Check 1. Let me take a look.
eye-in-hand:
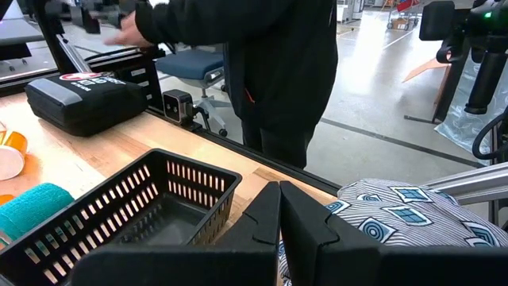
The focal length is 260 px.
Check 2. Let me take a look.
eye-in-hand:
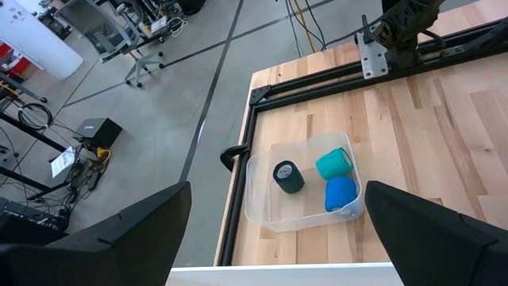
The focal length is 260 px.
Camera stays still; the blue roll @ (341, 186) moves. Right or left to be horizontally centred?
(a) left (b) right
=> a
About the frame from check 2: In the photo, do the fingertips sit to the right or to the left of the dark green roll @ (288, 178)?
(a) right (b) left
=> b
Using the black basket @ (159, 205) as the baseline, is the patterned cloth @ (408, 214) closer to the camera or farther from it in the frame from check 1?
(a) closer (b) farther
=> a
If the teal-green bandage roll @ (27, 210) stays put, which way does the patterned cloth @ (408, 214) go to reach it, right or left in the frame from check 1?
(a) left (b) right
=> a
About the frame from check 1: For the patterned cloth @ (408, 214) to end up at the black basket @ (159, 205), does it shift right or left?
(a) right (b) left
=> b
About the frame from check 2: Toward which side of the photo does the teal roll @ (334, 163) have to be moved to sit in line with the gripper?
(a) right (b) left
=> b
